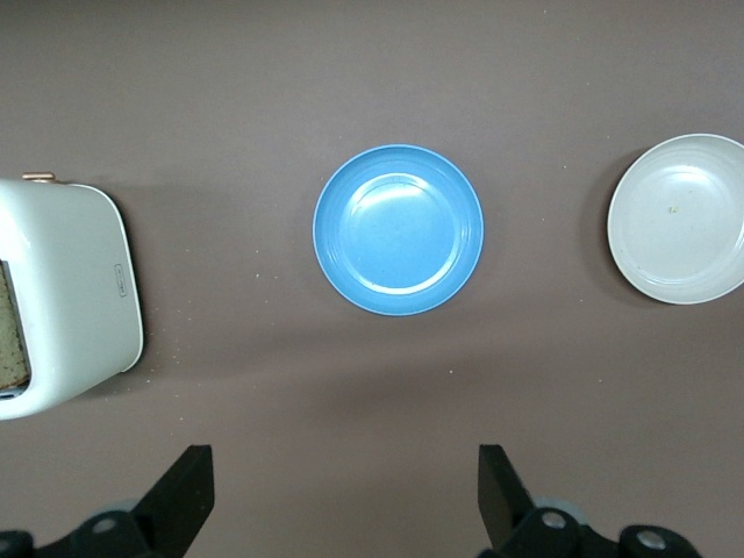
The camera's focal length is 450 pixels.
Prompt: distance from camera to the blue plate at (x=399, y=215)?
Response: I'd say 0.540 metres.

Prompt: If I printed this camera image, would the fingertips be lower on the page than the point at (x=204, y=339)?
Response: Yes.

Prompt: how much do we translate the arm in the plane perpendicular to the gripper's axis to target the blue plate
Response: You'd go 0.037 metres right and 0.111 metres up.

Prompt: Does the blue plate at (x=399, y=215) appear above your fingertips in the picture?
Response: Yes.

